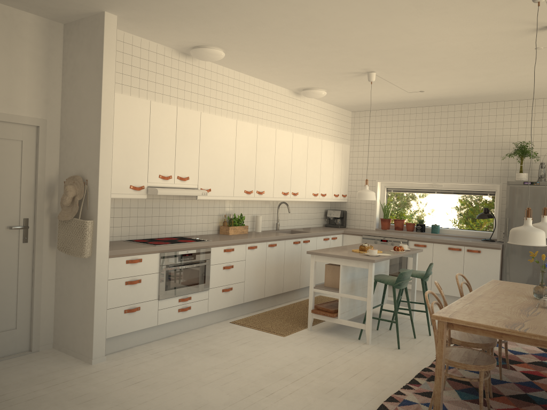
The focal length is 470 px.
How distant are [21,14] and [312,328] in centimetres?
409

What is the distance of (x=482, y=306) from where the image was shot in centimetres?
331

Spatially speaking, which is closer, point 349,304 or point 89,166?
point 89,166

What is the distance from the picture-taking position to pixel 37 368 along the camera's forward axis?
3.79 metres

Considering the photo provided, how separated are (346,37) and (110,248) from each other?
281cm

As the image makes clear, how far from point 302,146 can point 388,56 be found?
2.29 metres

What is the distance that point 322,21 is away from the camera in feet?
12.7

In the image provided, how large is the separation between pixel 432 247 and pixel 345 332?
2.24m

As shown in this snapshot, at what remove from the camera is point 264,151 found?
6.11m

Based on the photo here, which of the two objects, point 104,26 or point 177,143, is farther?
point 177,143

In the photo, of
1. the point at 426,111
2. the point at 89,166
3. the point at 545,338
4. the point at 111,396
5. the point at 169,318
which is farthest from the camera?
the point at 426,111

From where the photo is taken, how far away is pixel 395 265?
694 cm

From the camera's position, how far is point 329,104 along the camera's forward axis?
7408 mm

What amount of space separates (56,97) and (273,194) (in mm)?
2987

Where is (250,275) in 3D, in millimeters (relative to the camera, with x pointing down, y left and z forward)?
(884, 270, 5640)

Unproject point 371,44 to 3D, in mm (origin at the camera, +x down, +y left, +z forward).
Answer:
(-1460, -911, 4403)

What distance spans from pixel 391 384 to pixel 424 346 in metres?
1.17

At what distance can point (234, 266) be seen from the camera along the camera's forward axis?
5.40 metres

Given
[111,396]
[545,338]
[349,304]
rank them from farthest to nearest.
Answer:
1. [349,304]
2. [111,396]
3. [545,338]

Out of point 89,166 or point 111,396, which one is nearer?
point 111,396

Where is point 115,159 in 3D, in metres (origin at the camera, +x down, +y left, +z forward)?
(-0.38, 1.44, 4.32)

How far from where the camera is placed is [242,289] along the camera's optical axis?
18.1ft

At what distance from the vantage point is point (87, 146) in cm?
397
